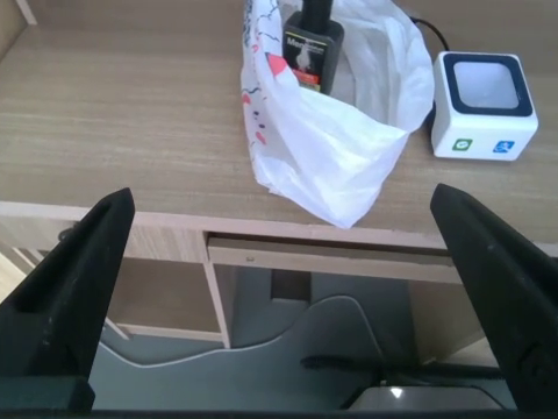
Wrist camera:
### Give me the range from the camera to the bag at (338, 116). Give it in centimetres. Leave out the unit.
29.4

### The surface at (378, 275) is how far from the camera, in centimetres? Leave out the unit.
49.2

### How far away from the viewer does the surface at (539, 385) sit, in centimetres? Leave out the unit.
8.7

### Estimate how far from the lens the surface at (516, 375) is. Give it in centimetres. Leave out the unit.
9.4

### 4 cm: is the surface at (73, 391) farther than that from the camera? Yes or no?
yes

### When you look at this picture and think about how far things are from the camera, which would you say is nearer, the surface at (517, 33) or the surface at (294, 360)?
surface at (517, 33)

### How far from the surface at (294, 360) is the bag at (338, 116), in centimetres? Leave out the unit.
77.2

